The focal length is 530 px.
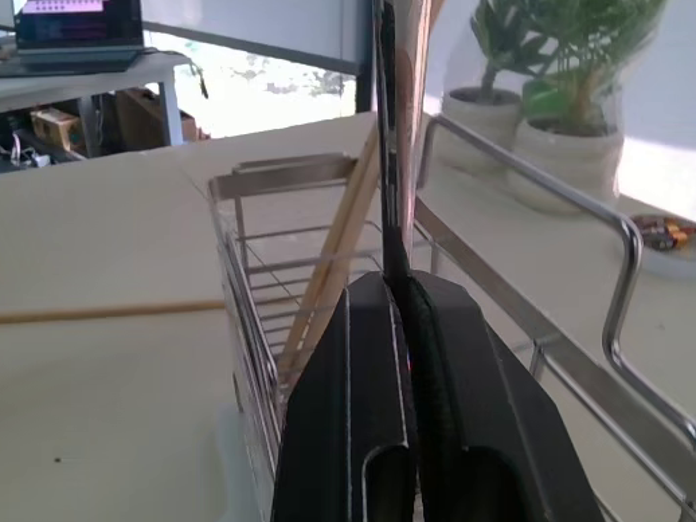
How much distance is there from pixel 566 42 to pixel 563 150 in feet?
0.328

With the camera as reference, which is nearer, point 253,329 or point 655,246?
point 253,329

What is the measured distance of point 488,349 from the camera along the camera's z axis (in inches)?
2.86

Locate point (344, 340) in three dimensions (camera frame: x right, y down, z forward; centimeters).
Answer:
(-0.1, 1.1, 7.4)

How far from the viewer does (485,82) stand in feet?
1.947

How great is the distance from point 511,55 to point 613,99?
11.3 centimetres

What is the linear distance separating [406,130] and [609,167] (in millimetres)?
526

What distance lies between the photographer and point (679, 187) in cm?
69.6

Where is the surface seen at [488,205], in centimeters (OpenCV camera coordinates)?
(14.3, -5.6, 54.8)

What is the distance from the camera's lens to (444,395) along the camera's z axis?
0.065m

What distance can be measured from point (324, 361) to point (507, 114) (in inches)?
20.96

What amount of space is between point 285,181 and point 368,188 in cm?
4.0

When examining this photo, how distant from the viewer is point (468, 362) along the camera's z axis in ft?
0.227

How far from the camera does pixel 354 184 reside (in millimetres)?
253

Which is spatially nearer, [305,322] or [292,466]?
[292,466]

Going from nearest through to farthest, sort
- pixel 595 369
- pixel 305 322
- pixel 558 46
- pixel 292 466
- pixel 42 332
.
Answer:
pixel 292 466, pixel 595 369, pixel 305 322, pixel 42 332, pixel 558 46

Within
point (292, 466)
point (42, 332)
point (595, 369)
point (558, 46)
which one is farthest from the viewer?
point (558, 46)

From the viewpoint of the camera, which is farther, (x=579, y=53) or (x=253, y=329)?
(x=579, y=53)

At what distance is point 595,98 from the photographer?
54.0 centimetres

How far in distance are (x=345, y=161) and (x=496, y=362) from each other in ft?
0.630

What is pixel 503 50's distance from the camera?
1.837 ft

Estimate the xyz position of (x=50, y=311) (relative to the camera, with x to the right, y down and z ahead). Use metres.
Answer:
(-0.216, 0.037, 0.369)

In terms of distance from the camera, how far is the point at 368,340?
2.90 inches
